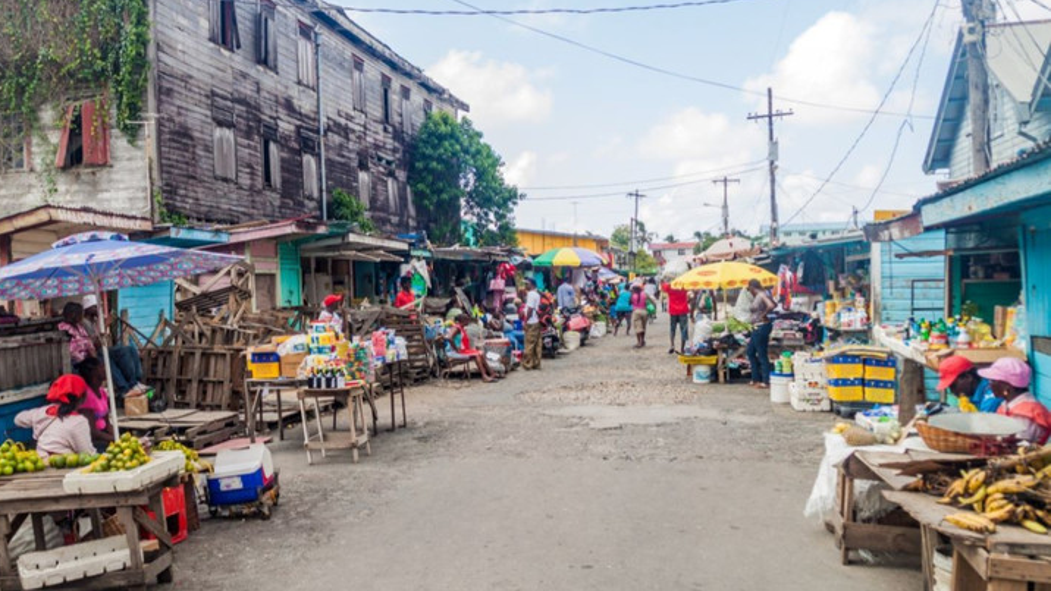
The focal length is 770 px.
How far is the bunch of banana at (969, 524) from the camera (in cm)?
382.2
